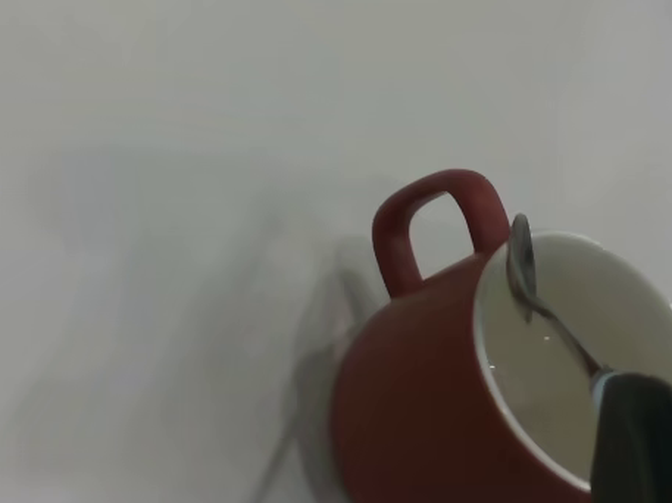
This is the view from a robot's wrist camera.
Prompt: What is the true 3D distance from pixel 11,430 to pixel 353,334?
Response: ~123 mm

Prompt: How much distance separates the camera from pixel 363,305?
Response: ~342 mm

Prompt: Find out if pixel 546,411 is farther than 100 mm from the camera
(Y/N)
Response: Y

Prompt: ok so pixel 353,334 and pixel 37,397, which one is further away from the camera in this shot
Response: pixel 353,334

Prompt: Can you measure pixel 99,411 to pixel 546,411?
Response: ~135 mm

